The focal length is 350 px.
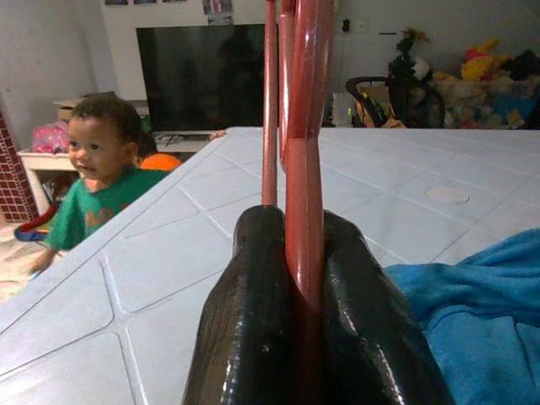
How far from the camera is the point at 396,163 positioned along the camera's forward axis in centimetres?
56.5

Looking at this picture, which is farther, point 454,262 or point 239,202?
point 239,202

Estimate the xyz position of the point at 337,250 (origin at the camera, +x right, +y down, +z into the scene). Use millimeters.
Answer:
(13, 10, 69)

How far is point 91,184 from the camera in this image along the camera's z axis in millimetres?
853

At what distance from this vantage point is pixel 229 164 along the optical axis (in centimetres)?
57.2

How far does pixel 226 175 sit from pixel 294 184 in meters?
0.454

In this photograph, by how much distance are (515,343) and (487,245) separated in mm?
177

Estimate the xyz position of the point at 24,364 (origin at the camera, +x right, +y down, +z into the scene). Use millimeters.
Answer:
(-150, 98, 205)

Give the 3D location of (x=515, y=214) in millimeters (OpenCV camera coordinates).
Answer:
(274, 16, 392)

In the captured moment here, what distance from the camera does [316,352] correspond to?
6.2cm

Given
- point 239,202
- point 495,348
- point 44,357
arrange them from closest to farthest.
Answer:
point 495,348
point 44,357
point 239,202

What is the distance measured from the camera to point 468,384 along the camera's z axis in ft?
0.529

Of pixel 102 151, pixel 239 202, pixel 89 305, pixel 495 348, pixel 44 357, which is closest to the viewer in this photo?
pixel 495 348

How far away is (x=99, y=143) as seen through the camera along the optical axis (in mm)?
794

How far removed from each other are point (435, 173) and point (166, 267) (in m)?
0.416

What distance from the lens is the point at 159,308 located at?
250 mm

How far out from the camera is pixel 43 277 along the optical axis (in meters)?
0.284

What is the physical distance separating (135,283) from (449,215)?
33.2 centimetres

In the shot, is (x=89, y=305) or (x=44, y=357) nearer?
(x=44, y=357)

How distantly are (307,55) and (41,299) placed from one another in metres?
0.281

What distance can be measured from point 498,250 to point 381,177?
26.3 cm

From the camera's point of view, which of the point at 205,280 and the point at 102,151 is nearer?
the point at 205,280

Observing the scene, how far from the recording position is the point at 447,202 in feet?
1.387
